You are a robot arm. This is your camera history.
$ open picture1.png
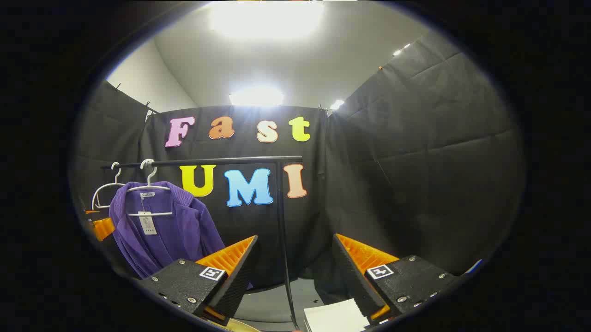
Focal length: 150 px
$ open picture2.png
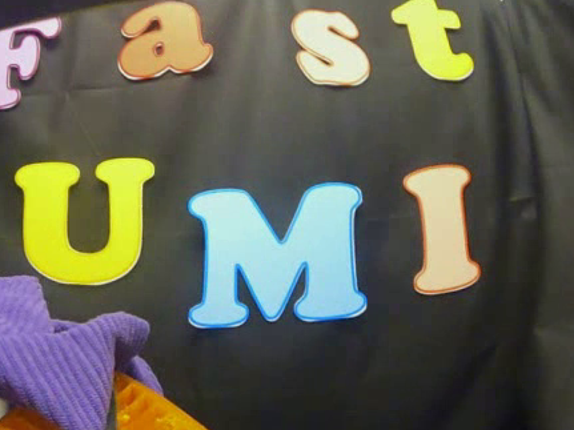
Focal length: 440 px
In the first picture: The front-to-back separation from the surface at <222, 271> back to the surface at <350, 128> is 87 cm.
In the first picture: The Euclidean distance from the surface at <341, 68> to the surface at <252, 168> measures 241 cm.
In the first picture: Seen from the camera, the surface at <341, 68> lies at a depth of 191 cm.
